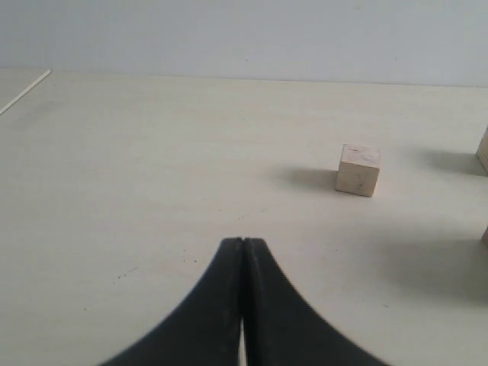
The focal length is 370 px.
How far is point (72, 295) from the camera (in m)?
0.306
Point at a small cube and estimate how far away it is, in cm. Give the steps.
Position in the image: (358, 170)
Edges: (353, 193), (363, 147)
Apparent size = sqrt((363 - 353)^2 + (193 - 147)^2) = 47 px
Real size: about 5.2 cm
Distance = focal length * real size / apparent size = 370 * 5.2 / 47 = 40.9 cm
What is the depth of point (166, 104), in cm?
58.3
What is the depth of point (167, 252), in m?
0.343
